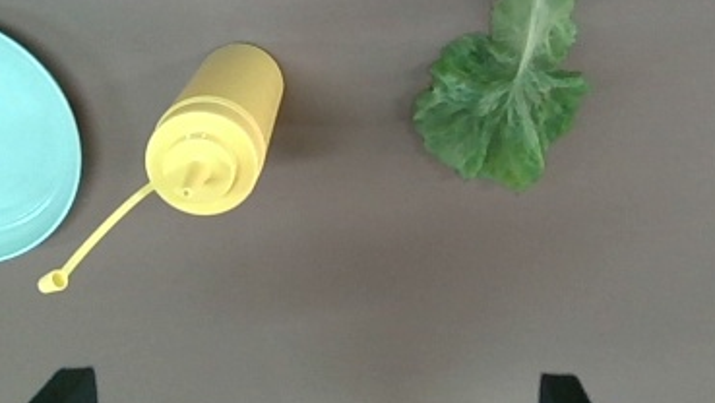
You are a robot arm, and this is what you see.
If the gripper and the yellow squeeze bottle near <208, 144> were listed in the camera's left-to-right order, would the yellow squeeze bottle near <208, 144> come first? yes
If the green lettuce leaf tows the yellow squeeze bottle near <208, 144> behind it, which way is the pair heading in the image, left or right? right
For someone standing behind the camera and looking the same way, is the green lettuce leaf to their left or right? right
